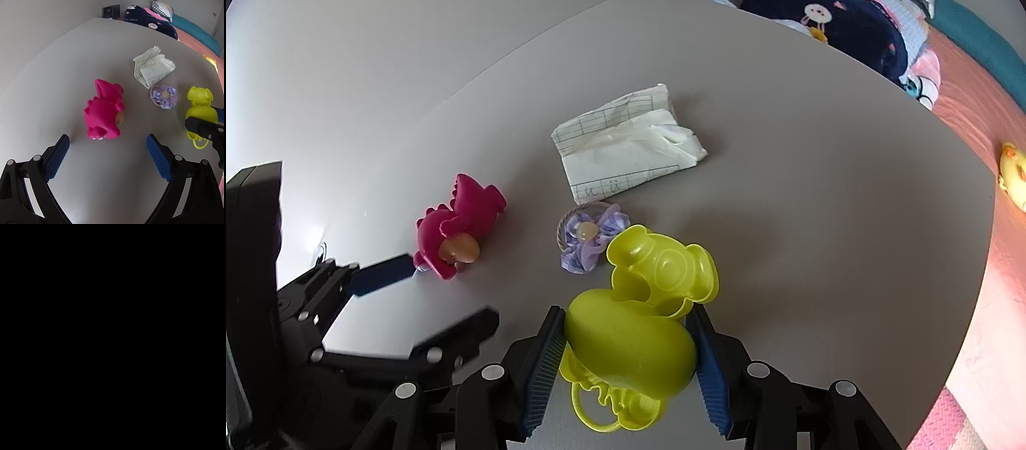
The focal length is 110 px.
Operator: Checking: how far is the pink toy seen at (104,114) from my camera right now? I need it in cm. No need to be exact. Tell me briefly.
Robot: Around 9 centimeters.
Operator: Checking: how far is the spot at pixel (130,136) from my camera right now? I need it in cm. No need to be exact. Tell me briefly.
Robot: Around 12 centimeters.
Operator: Checking: how far is the spot at pixel (33,138) from my camera right now? I need it in cm. No need to be exact. Tell me briefly.
Robot: Around 11 centimeters.
Operator: Checking: how far is the spot at pixel (186,62) from my camera right now? I need it in cm. No need to be exact. Tell me briefly.
Robot: Around 19 centimeters.
